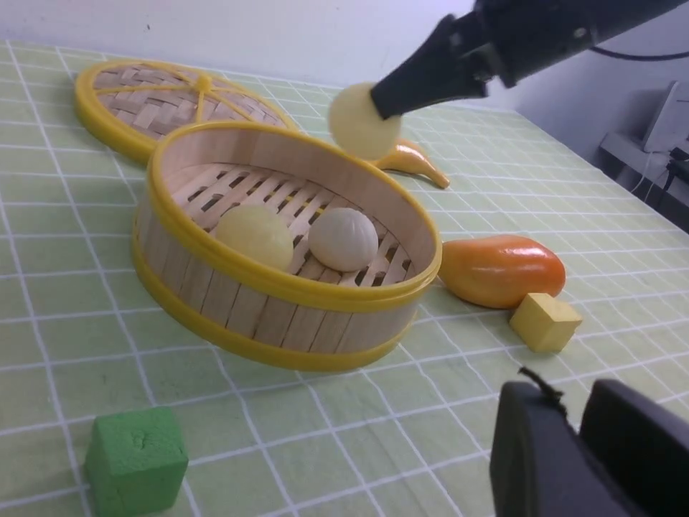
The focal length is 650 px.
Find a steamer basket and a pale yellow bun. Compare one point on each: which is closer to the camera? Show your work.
Steamer basket: pixel (311, 318), depth ≈ 38.8 cm
Pale yellow bun: pixel (364, 135), depth ≈ 48.7 cm
Comparison: 38.8 < 48.7
Closer: steamer basket
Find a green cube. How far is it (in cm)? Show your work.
Position in the image: (135, 454)
Edge pixels: (86, 471), (186, 455)
Size in pixels = sqrt((186 - 86)^2 + (471 - 455)^2) = 101 px
Real size ≈ 4.8 cm
Depth = focal length * real size / size in pixels = 650 * 4.8 / 101 = 30.9 cm
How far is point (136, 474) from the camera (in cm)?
28.1
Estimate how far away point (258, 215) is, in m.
0.427
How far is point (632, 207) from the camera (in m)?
0.930
